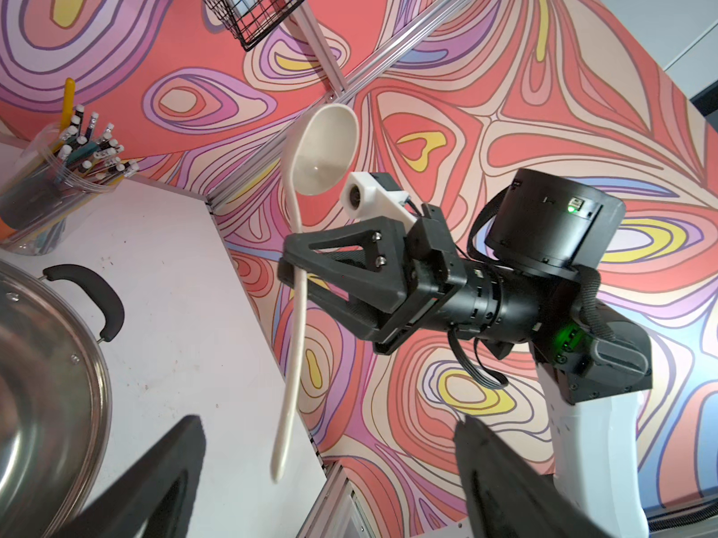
Horizontally, the black pot handle at (100, 292) is offset from the gripper to the left.
The black pot handle at (100, 292) lies ahead of the gripper tips, along the gripper axis, by 211 mm.
